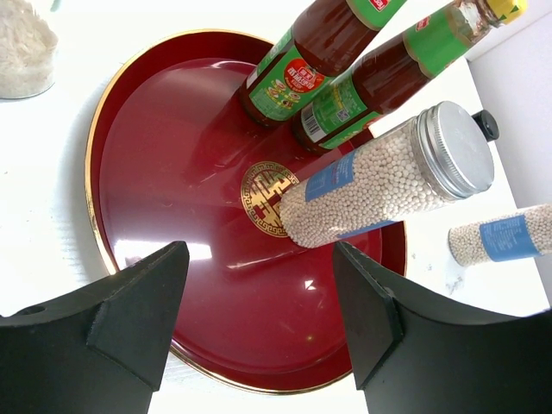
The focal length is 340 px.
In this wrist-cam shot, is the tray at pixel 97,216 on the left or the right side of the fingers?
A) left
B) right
A)

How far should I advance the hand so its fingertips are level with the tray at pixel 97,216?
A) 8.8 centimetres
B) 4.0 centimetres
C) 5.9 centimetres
B)

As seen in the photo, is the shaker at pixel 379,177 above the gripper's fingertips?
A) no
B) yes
B)

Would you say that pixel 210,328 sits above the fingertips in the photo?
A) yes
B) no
B)

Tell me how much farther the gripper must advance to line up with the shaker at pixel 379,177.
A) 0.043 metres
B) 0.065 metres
B)

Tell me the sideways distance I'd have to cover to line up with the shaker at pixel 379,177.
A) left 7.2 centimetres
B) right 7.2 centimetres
B)

